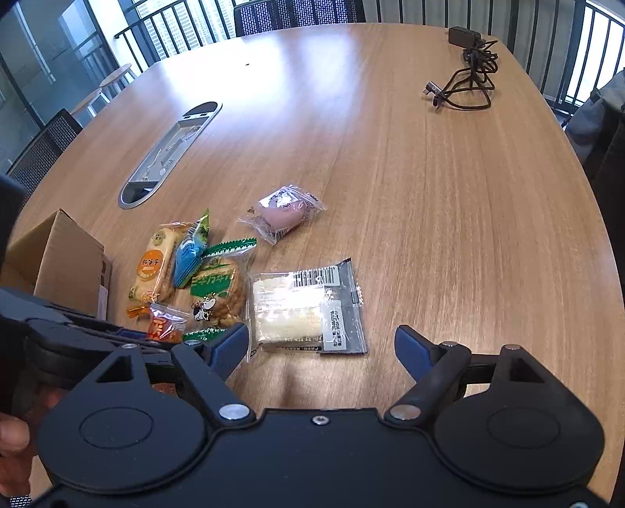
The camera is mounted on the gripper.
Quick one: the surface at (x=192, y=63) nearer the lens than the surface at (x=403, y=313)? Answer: Nope.
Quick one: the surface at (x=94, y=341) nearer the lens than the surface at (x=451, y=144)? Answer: Yep.
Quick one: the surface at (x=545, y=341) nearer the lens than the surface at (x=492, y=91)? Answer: Yep.
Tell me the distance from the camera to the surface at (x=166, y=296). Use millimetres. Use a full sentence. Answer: The estimated depth of the surface at (x=166, y=296) from the camera is 230 millimeters.
